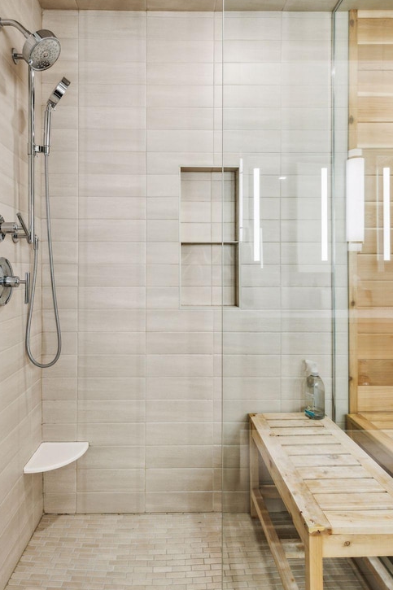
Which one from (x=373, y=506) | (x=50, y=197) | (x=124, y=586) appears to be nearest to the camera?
(x=373, y=506)

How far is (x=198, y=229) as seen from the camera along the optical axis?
227cm

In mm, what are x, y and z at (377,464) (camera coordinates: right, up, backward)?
(327, -306, -866)

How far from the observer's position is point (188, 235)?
227 centimetres

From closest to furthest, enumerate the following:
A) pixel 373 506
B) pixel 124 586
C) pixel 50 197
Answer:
pixel 373 506
pixel 124 586
pixel 50 197

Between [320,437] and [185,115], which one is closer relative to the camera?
[320,437]

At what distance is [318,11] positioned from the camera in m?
0.91

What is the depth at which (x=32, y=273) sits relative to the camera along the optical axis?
1995mm

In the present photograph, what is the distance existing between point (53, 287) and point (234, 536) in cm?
116

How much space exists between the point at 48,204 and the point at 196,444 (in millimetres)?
1314

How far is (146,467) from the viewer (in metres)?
2.24

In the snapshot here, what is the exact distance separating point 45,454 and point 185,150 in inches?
61.1

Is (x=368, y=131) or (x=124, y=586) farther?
(x=124, y=586)

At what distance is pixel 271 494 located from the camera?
1040 mm

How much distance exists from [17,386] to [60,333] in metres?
0.33

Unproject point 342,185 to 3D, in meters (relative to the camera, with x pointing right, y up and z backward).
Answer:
(0.29, 0.22, -0.91)

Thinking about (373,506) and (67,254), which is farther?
(67,254)

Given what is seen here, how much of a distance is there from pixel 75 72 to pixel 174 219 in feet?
2.79

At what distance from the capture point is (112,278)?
219 cm

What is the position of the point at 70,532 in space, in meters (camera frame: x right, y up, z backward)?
(-0.57, -1.06, -2.09)

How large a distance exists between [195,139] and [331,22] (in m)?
1.31

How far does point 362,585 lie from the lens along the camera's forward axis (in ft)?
2.81

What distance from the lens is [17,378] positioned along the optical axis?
6.07 feet
